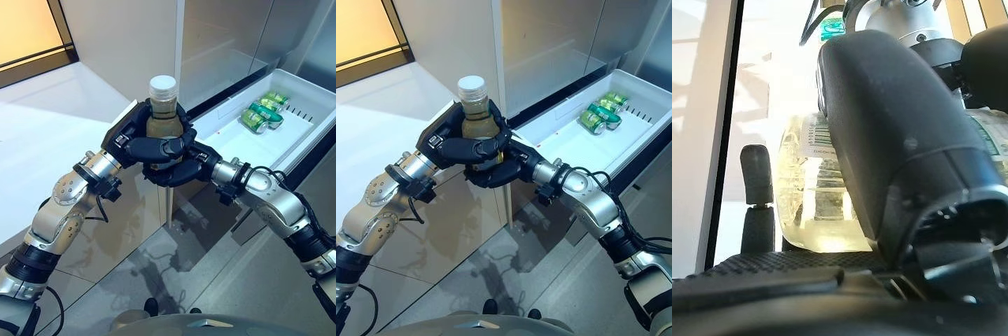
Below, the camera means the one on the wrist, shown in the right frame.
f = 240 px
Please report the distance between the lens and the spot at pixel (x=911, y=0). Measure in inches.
5.9

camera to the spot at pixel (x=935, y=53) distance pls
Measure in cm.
15.3

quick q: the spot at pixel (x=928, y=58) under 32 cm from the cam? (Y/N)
Y

